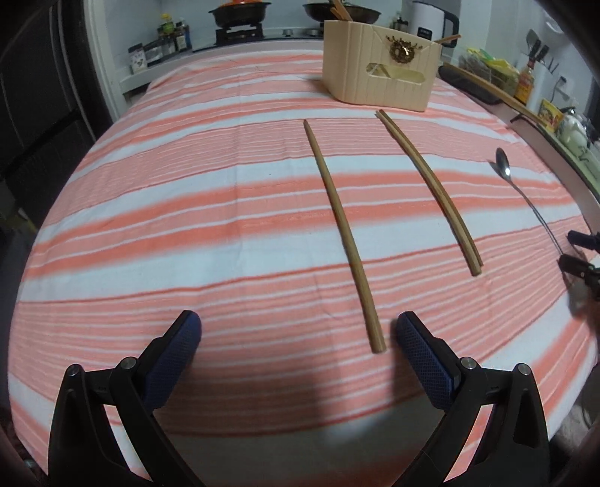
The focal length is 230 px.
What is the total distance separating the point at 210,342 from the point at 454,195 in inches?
8.34

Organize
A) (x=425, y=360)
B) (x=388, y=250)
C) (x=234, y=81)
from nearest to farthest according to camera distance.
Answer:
(x=425, y=360)
(x=388, y=250)
(x=234, y=81)

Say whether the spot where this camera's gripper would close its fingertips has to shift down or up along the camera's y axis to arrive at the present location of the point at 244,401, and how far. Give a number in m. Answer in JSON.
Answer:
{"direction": "down", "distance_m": 0.035}

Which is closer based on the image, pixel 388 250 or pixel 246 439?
pixel 246 439

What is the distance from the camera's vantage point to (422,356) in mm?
78

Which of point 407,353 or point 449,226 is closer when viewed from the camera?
point 407,353

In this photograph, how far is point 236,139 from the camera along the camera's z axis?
209 mm

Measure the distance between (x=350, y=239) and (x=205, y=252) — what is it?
0.088 meters

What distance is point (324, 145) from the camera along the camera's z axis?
20.1 centimetres

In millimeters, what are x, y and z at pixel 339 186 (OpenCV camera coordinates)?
(31, -46, 166)

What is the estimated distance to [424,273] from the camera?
0.124 metres

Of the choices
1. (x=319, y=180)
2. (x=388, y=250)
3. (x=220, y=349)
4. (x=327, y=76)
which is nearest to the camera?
(x=220, y=349)

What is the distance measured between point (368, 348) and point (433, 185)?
145mm

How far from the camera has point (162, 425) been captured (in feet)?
0.244

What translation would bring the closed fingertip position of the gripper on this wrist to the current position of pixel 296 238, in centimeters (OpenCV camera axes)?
(0.0, -4.1, 0.9)

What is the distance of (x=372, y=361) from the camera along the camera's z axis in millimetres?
97

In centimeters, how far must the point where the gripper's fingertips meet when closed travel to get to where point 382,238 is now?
6.8

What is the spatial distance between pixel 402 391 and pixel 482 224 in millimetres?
150

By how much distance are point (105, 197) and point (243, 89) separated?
0.891ft

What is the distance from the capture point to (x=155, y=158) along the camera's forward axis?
0.200 meters

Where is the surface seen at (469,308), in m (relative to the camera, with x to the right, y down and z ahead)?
(0.105, 0.037, 0.109)

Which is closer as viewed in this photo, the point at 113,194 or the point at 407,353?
the point at 407,353

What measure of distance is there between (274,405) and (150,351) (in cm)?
5.8

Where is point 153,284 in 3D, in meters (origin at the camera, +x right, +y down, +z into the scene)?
(-0.087, 0.022, 0.120)

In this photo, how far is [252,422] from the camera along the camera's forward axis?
0.081 metres

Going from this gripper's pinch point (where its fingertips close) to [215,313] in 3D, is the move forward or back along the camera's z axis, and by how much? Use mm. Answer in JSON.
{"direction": "back", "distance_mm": 19}

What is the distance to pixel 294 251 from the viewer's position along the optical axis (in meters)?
0.133
